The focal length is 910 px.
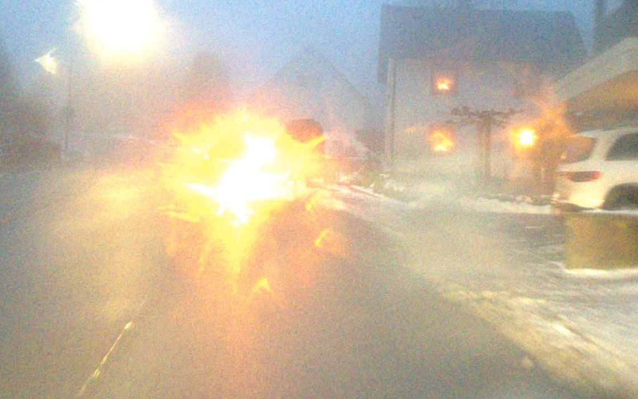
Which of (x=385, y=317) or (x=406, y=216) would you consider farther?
(x=406, y=216)

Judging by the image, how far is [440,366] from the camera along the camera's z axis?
21.8 ft

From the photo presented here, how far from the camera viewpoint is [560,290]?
10.3 m

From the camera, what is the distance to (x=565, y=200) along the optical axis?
13394 mm

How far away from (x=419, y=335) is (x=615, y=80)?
9286 millimetres

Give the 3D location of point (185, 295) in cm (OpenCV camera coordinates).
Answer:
(-141, 96, 963)

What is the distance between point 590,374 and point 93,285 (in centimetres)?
603

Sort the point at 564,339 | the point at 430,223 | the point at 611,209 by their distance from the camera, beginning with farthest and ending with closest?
the point at 430,223 > the point at 611,209 > the point at 564,339

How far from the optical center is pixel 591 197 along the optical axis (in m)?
12.9

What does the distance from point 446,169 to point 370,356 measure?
3538 centimetres

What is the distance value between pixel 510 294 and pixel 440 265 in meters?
2.39

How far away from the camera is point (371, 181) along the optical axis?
29.5 meters

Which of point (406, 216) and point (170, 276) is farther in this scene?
point (406, 216)

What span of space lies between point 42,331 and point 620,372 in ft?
15.1

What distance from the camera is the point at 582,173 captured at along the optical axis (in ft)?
42.6

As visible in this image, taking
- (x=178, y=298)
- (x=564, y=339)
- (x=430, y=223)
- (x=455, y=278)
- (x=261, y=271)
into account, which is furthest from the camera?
(x=430, y=223)

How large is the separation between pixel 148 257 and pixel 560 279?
5.56m

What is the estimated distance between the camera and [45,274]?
11.0 meters

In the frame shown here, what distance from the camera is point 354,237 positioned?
15.9 metres

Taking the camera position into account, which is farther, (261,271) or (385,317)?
(261,271)

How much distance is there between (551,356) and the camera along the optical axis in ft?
22.6

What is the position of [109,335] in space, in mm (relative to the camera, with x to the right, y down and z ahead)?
(-1728, 1063, 7528)

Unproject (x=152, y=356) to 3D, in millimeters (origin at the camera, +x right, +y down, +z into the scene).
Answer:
(-1258, 1124, 6911)
